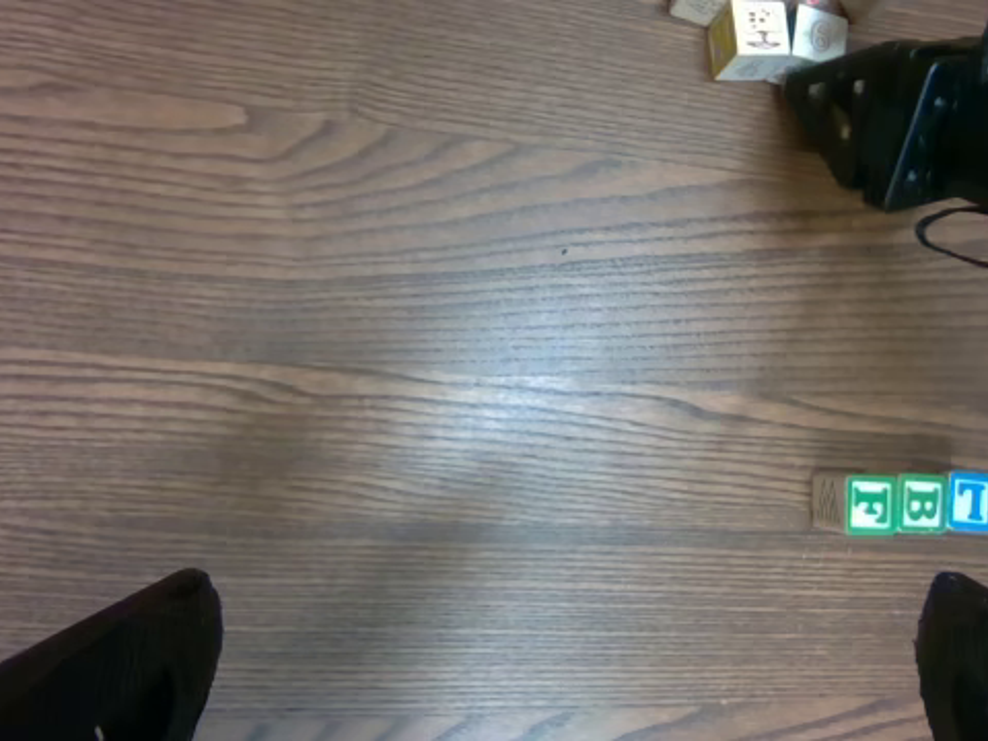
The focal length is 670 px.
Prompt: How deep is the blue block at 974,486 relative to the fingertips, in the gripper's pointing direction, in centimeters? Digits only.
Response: 21.0

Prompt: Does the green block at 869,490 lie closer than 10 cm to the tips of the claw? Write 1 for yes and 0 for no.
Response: 0

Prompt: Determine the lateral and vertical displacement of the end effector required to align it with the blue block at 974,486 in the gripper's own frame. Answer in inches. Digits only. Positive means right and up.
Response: 8.4, -5.1

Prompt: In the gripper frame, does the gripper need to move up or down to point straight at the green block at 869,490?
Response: down

